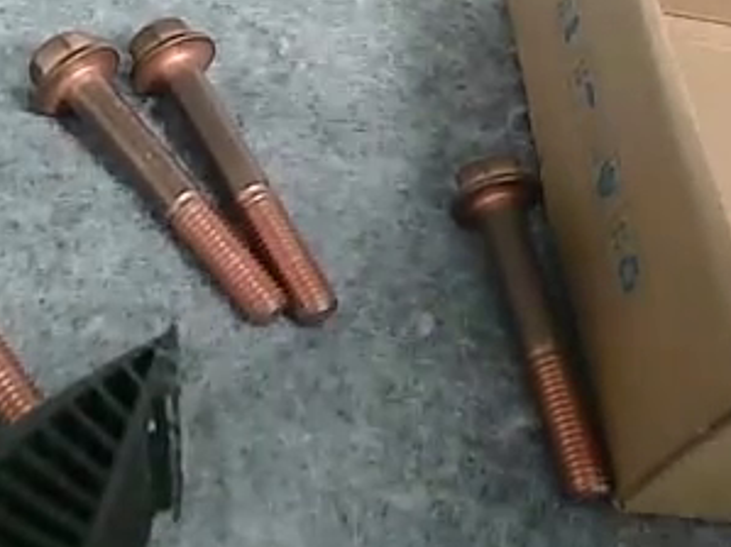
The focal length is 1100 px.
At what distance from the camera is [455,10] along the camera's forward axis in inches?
11.79

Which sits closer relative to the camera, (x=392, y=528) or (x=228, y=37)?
(x=392, y=528)

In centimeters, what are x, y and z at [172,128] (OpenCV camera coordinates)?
(-4.4, -3.3, 24.6)

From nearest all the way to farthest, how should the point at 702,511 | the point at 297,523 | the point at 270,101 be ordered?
the point at 297,523 < the point at 702,511 < the point at 270,101

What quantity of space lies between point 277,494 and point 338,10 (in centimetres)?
13.6

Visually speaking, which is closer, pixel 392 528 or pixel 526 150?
pixel 392 528

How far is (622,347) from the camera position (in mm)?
229

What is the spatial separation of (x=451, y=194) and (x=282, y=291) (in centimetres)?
5.6

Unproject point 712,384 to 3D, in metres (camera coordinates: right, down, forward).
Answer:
(0.060, 0.019, 0.201)

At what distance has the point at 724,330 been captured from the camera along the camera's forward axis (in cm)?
19.9

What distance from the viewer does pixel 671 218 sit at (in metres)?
0.22

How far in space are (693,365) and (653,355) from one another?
0.042ft

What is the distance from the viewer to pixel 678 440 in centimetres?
20.8

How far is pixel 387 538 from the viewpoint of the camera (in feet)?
0.68

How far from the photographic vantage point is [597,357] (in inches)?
9.23

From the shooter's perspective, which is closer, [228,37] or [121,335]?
[121,335]

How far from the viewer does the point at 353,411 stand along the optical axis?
22.1cm

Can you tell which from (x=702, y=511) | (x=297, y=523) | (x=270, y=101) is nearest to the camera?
(x=297, y=523)

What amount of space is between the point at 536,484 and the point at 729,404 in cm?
4.4

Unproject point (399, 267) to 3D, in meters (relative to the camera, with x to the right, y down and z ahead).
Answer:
(0.007, -0.001, 0.244)

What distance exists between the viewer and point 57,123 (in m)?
0.24

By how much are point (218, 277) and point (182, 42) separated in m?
0.06

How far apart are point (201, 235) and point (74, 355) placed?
36 millimetres
